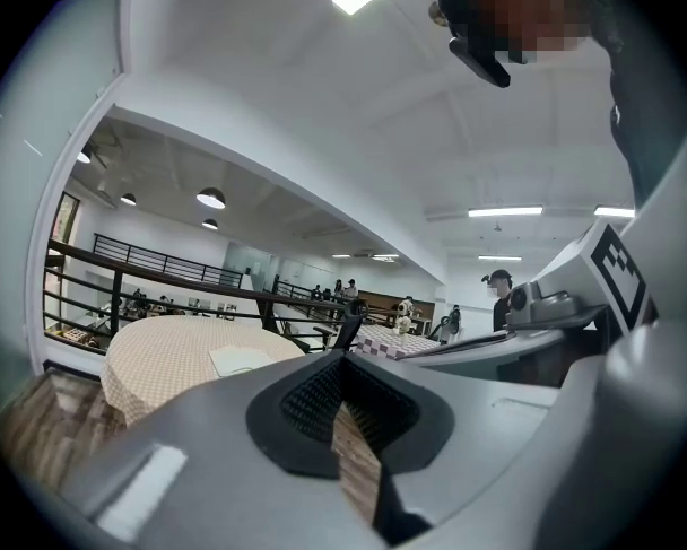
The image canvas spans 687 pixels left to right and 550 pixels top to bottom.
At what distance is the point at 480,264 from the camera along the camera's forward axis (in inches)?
214.93

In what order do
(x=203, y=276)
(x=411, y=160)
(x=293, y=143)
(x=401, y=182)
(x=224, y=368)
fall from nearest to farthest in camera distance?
(x=224, y=368) → (x=293, y=143) → (x=411, y=160) → (x=401, y=182) → (x=203, y=276)

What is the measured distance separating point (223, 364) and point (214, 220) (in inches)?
246.66

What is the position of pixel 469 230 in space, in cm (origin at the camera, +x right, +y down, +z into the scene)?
(387.4, -132.8, 444.4)

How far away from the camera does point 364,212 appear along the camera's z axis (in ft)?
8.389

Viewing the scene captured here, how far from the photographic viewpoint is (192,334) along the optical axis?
0.750 m

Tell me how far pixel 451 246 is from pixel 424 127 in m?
4.809

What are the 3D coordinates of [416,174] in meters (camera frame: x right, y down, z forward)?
(1.540, -2.109, 3.095)

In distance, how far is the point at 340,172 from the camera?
2.226m

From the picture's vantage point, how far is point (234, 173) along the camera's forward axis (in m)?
4.074

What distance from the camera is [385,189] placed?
3.125 meters

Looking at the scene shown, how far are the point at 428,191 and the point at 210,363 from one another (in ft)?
14.879

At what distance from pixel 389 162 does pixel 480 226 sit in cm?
334.7

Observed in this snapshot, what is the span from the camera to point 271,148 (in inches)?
58.23

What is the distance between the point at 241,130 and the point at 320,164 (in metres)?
1.031

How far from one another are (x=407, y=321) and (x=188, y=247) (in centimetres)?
794.3

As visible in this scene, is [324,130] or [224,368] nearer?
[224,368]

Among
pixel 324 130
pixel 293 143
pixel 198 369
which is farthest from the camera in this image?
pixel 324 130

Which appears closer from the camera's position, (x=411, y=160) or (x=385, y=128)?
(x=385, y=128)

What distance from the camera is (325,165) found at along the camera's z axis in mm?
2023

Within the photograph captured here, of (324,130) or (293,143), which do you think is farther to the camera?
(324,130)

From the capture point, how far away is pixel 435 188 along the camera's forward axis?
3.305 m

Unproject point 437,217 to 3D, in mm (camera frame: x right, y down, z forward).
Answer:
(2595, -1570, 4185)
